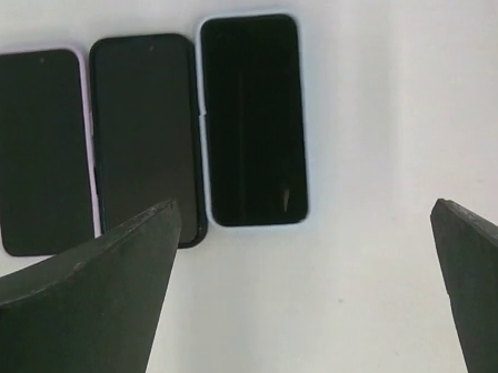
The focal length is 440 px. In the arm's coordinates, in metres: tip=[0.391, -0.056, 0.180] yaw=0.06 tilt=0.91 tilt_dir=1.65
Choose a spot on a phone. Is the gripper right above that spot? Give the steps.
Phone: pixel (142, 76)
Going straight down, the gripper lands at: (315, 193)
Offset right in the image: about -0.120 m
Offset up in the image: about 0.084 m
Image right, in the arm's axes = (cos(yaw), sin(yaw)) = (cos(0.06), sin(0.06)) = (0.998, 0.060)
Image up, in the arm's axes = (-sin(yaw), cos(yaw)) = (-0.060, 0.998)
Move = offset right * image right + offset up * image up = -0.120 * (0.998, 0.060) + 0.084 * (-0.060, 0.998) = (-0.125, 0.077) m
Target = tip + move = (0.391, -0.056) + (-0.125, 0.077) = (0.266, 0.021) m
Length of the move = sqrt((-0.125)^2 + 0.077^2) = 0.147 m
Lined up (within 0.02 m)? 0.147 >= 0.02, so no
